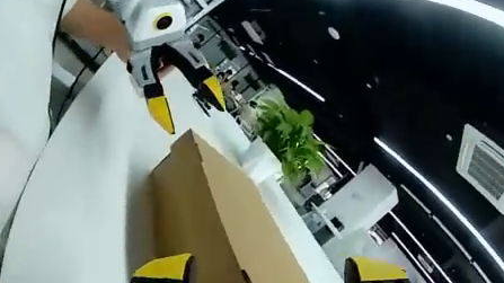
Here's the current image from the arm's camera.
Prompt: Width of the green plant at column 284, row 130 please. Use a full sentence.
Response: To fit around the green plant at column 284, row 130, the fingers should spread 179 mm.

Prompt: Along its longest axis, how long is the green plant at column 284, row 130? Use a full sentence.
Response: Based on the photo, the length of the green plant at column 284, row 130 is estimated at 299 mm.

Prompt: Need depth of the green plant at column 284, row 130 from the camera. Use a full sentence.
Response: The distance between the lens and the green plant at column 284, row 130 is 832 mm.

